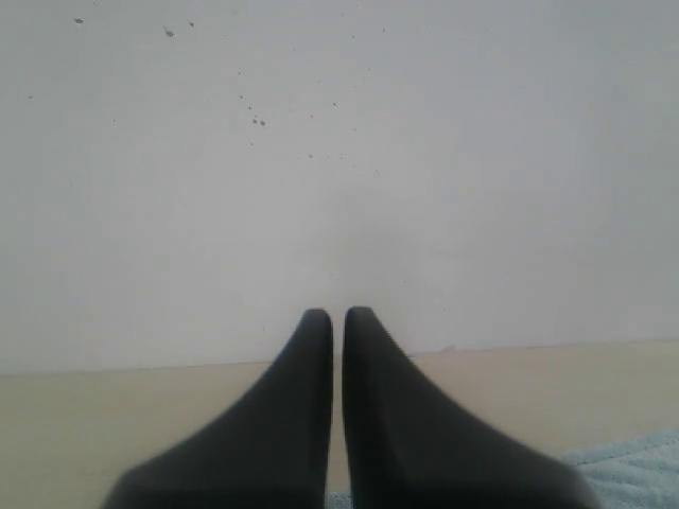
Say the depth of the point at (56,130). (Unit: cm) 59.6 centimeters from the camera.
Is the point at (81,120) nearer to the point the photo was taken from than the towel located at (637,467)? no
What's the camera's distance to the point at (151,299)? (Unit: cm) 66.2 centimeters or so.
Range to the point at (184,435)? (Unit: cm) Approximately 53.6 centimeters.
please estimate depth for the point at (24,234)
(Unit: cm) Maybe 61.4 centimeters.
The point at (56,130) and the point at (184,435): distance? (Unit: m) About 0.364 meters.
